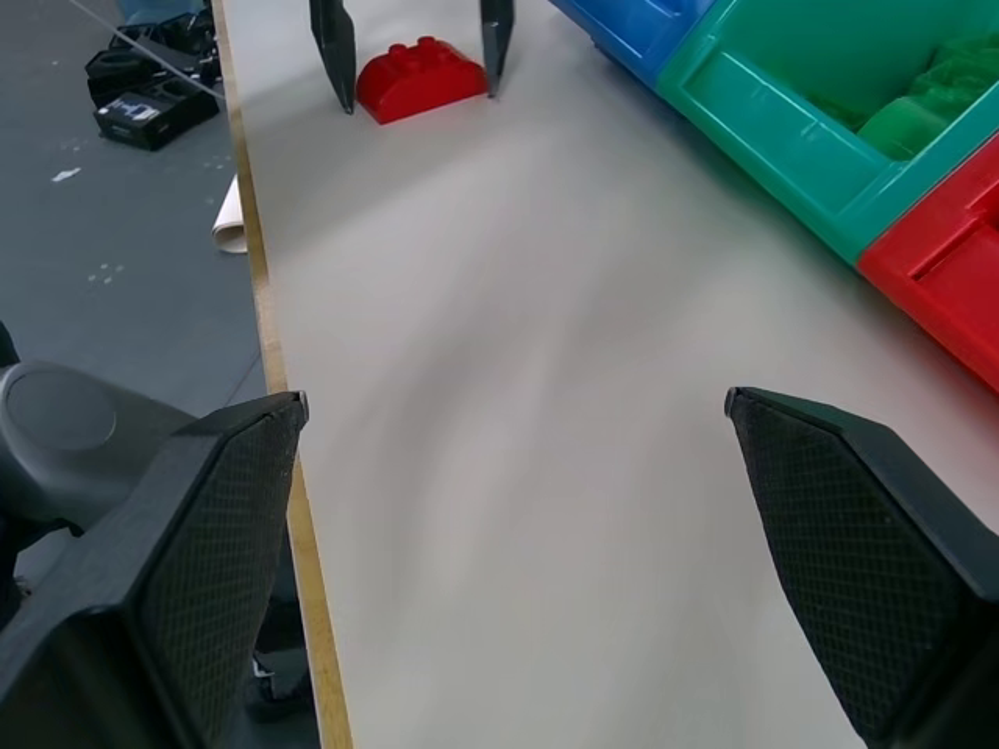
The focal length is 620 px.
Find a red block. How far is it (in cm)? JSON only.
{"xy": [408, 81], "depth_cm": 29.7}
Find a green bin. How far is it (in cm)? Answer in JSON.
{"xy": [751, 77], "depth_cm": 22.6}
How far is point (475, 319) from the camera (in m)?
0.219
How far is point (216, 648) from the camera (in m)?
0.067
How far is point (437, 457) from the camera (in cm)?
18.2
